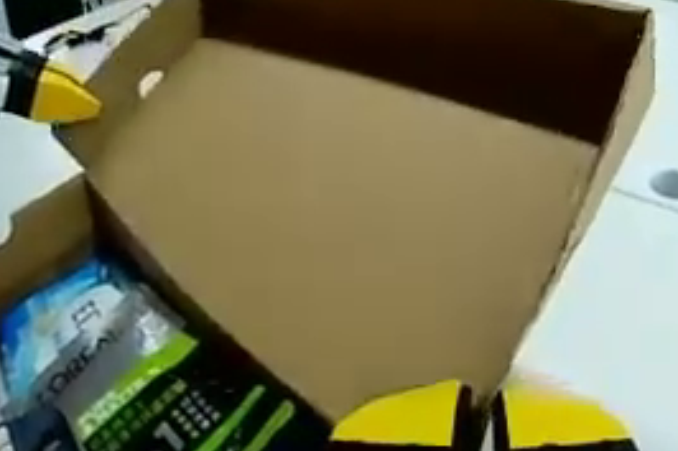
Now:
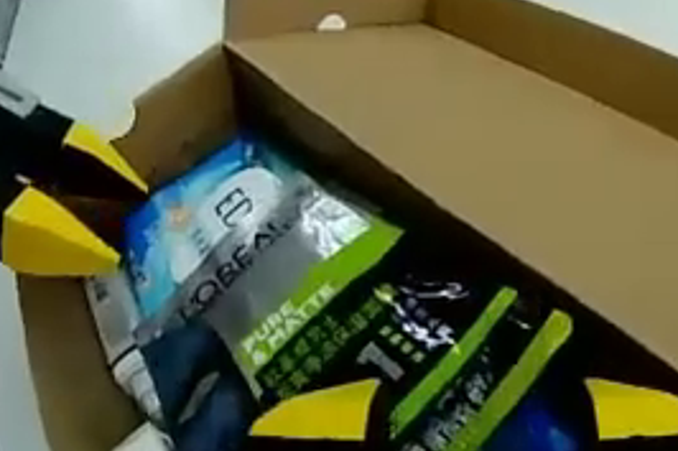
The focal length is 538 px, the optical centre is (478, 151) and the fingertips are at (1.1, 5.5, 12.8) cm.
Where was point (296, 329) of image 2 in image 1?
[116, 410]
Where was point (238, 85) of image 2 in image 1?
[95, 212]
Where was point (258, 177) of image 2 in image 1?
[108, 292]
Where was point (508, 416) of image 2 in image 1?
out of view
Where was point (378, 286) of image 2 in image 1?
[175, 381]
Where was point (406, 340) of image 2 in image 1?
[188, 421]
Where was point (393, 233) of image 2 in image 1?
[191, 342]
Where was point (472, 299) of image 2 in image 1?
[237, 393]
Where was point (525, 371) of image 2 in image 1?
[258, 443]
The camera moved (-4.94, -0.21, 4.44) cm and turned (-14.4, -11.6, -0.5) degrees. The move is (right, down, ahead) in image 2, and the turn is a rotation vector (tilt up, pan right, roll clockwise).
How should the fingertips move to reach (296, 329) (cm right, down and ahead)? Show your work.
In image 1: (116, 410)
Lens distortion: too large to triangulate
Estimated depth ≈ 16.4 cm
Right of the camera ≈ -6.0 cm
Down from the camera ≈ 5.9 cm
Offset = (right, down, depth) - fingertips = (-6.0, 5.9, 16.4) - (1.1, 5.5, 12.8) = (-7.1, 0.4, 3.6) cm
Is that point where the fingertips would close? no
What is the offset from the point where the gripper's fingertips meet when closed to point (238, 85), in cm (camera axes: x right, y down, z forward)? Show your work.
In image 1: (95, 212)
Lens distortion: too large to triangulate
Estimated depth ≈ 28.2 cm
Right of the camera ≈ -13.6 cm
Down from the camera ≈ -3.8 cm
Offset = (right, down, depth) - fingertips = (-13.6, -3.8, 28.2) - (1.1, 5.5, 12.8) = (-14.7, -9.3, 15.4) cm
Is that point where the fingertips would close? no
